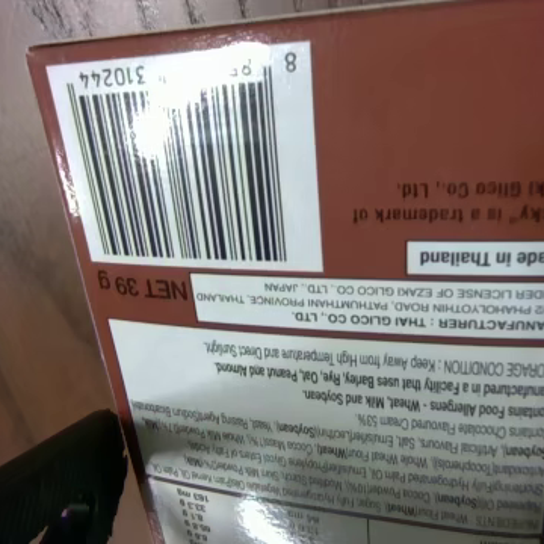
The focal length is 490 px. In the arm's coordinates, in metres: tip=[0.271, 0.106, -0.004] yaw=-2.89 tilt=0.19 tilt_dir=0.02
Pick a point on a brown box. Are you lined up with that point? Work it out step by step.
Brown box: at (339, 171)
Spot straight below the gripper: (322, 449)
Gap right in the picture ~ 0.004 m
Gap up in the picture ~ 0.057 m
Picture right, in the arm's axes = (cos(yaw), sin(yaw)) = (cos(-2.89), sin(-2.89)) = (-0.969, -0.249)
Picture up, in the arm's axes = (-sin(yaw), cos(yaw)) = (0.249, -0.969)
Move = gap right * picture right + gap up * picture up = 0.004 * (-0.969, -0.249) + 0.057 * (0.249, -0.969) = (0.010, -0.056) m
Goal = tip + move = (0.271, 0.106) + (0.010, -0.056) = (0.281, 0.050) m
Length of the move = sqrt(0.010**2 + (-0.056)**2) = 0.057 m
Lined up (within 0.02 m)? 0.057 >= 0.02, so no
